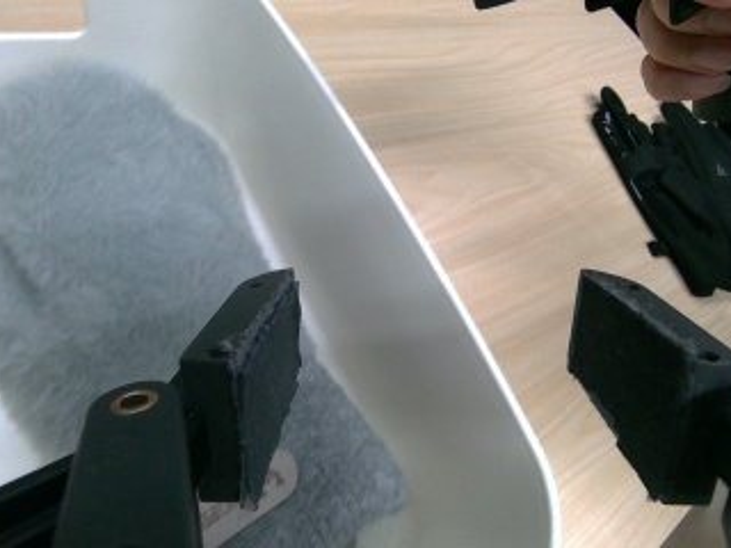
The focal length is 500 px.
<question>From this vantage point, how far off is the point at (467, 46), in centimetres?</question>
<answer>About 43.4 cm.</answer>
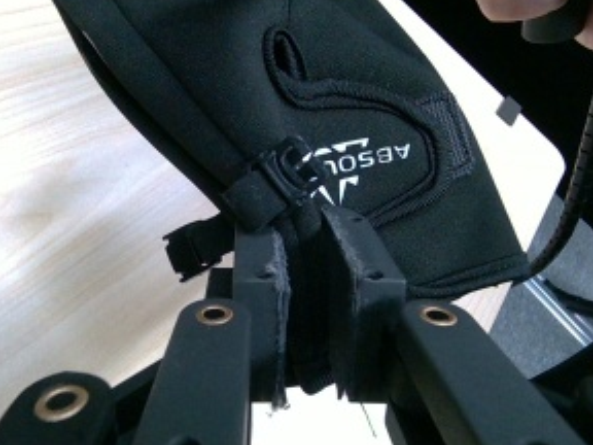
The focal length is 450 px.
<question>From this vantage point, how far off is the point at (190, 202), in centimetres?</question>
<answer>About 26.3 cm.</answer>
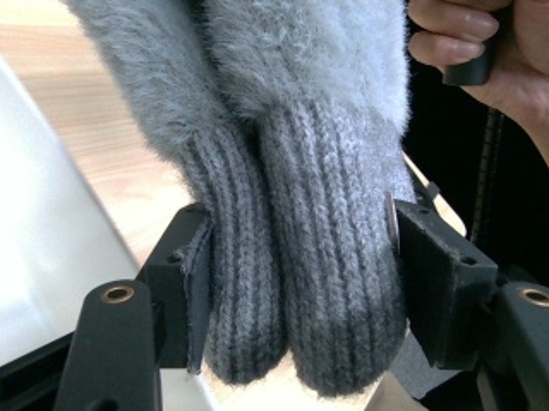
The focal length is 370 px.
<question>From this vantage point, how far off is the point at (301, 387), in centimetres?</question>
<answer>About 27.9 cm.</answer>
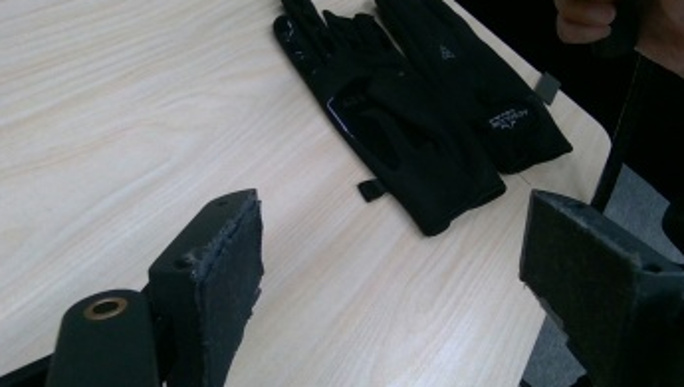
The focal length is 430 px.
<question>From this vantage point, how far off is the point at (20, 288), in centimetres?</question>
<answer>About 18.4 cm.</answer>
